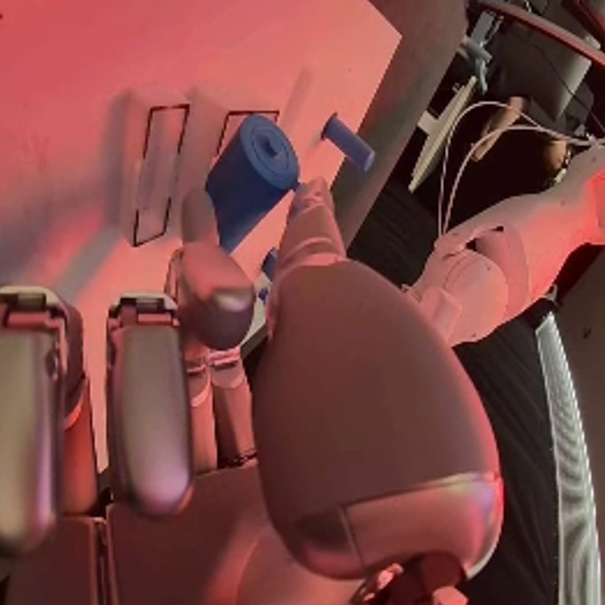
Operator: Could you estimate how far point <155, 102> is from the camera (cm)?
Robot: 9.0 cm
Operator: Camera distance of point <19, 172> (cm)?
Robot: 6.7 cm
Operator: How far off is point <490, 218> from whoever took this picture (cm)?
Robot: 34.0 cm
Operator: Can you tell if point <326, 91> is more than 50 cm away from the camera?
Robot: no
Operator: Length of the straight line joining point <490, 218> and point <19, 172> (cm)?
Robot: 42.3 cm
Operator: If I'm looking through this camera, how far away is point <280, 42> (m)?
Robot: 0.137 m
